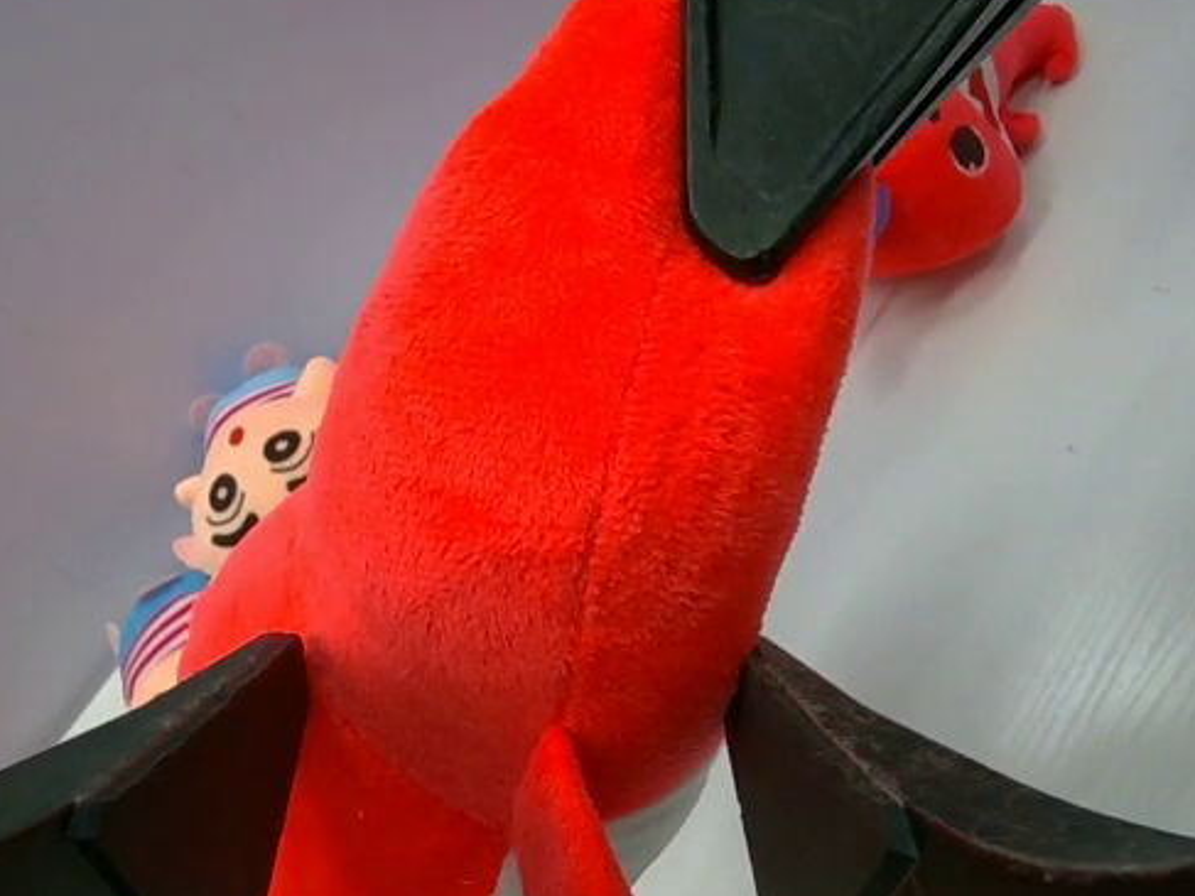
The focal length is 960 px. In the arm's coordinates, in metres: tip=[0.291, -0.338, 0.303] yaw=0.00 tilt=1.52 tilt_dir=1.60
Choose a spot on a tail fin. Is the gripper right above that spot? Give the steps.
Tail fin: at (577, 894)
Spot straight below the gripper: (511, 650)
Offset right in the picture ≈ 0.018 m
Offset up in the picture ≈ -0.044 m
Picture right, in the arm's axes = (cos(yaw), sin(yaw)) = (cos(0.00), sin(0.00)) = (1.000, 0.000)
Picture up, in the arm's axes = (-sin(yaw), cos(yaw)) = (0.000, 1.000)
Move = offset right × picture right + offset up × picture up = 0.018 × (1.000, 0.000) + (-0.044) × (0.000, 1.000) = (0.018, -0.044) m
New position = tip + move = (0.291, -0.338) + (0.018, -0.044) = (0.309, -0.382) m
Length of the move = √(0.018² + (-0.044)²) = 0.048 m
Lined up (within 0.02 m)? 0.048 ≥ 0.02, so no
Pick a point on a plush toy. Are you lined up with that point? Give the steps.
Plush toy: at (523, 563)
Spot straight below the gripper: (511, 650)
Offset right in the picture ≈ 0.018 m
Offset up in the picture ≈ -0.007 m (measured parallel to the ground, though from here the point appears above the landing spot)
Picture right, in the arm's axes = (cos(yaw), sin(yaw)) = (cos(0.00), sin(0.00)) = (1.000, 0.000)
Picture up, in the arm's axes = (-sin(yaw), cos(yaw)) = (0.000, 1.000)
Move = offset right × picture right + offset up × picture up = 0.018 × (1.000, 0.000) + (-0.007) × (0.000, 1.000) = (0.018, -0.007) m
New position = tip + move = (0.291, -0.338) + (0.018, -0.007) = (0.309, -0.345) m
Length of the move = √(0.018² + (-0.007)²) = 0.019 m
Lined up (within 0.02 m)? 0.019 < 0.02, so yes
